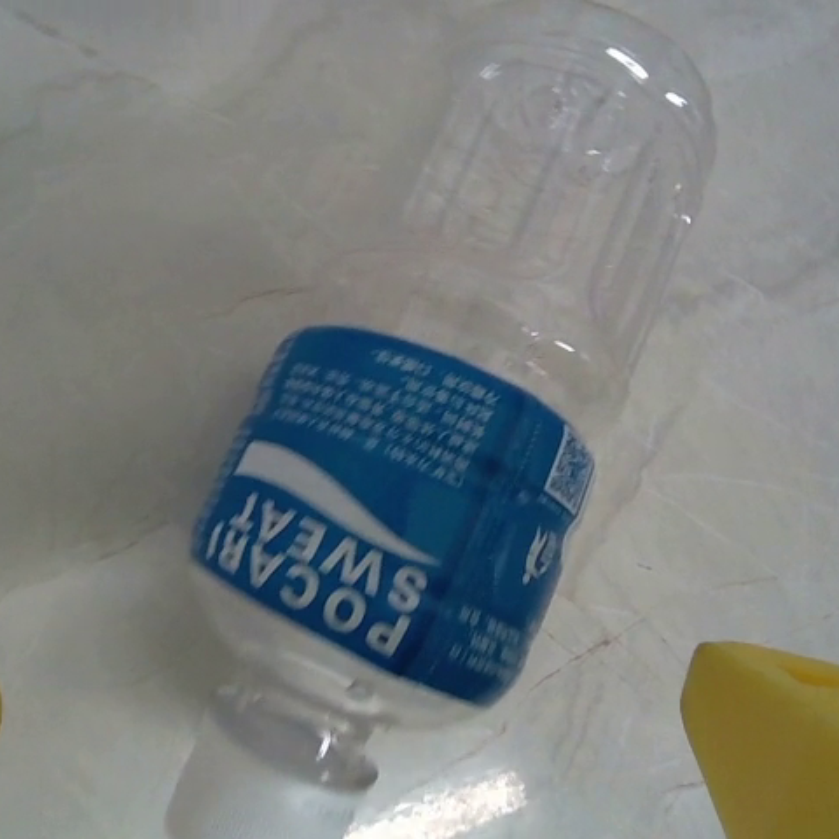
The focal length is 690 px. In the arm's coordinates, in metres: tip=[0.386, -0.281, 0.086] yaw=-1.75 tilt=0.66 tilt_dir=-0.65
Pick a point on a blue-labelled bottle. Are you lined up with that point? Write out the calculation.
Blue-labelled bottle: at (397, 525)
Spot straight below the gripper: (329, 673)
Offset right in the picture ≈ 0.008 m
Offset up in the picture ≈ 0.021 m
Picture right, in the arm's axes = (cos(yaw), sin(yaw)) = (cos(-1.75), sin(-1.75)) = (-0.178, -0.984)
Picture up, in the arm's axes = (-sin(yaw), cos(yaw)) = (0.984, -0.178)
Move = offset right × picture right + offset up × picture up = 0.008 × (-0.178, -0.984) + 0.021 × (0.984, -0.178) = (0.019, -0.012) m
Target = tip + move = (0.386, -0.281) + (0.019, -0.012) = (0.405, -0.293) m
Distance to move = √(0.019² + (-0.012)²) = 0.022 m
Lined up (within 0.02 m)? 0.022 ≥ 0.02, so no
